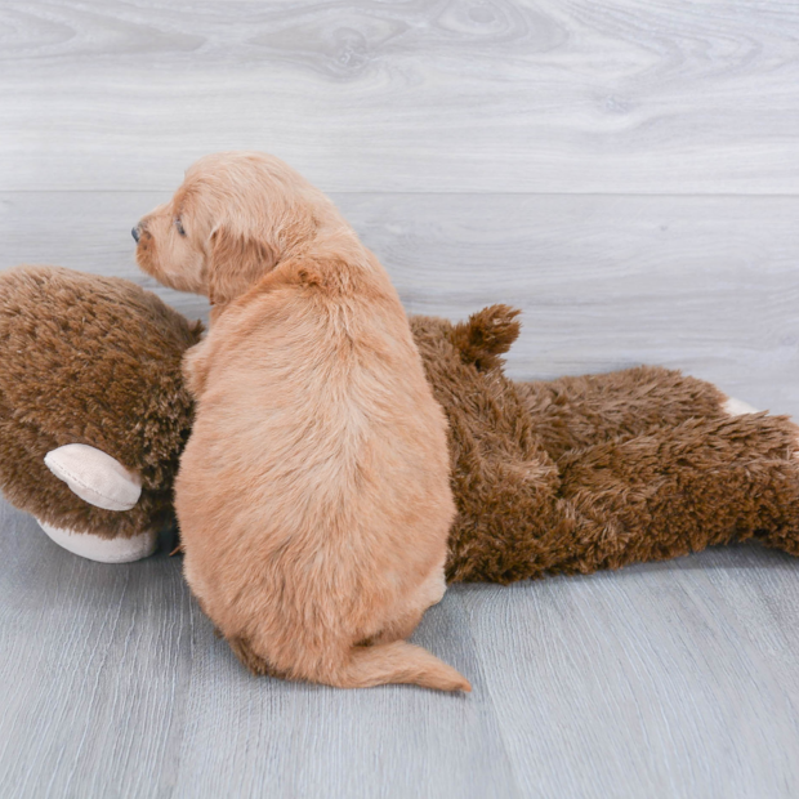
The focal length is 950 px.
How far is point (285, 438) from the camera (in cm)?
49.7
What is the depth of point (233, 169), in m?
0.541
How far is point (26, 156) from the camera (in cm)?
67.9
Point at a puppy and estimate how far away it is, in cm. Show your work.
Pixel: (303, 434)
Endpoints: (237, 152), (361, 686)
Span in the image = sqrt((361 - 237)^2 + (686 - 152)^2) = 548 px
Physical span ≈ 29.7 cm
Distance from the camera = focal length * physical span / span in the image = 950 * 29.7 / 548 = 51.5 cm
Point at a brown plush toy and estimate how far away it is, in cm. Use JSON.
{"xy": [509, 441], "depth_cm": 64.1}
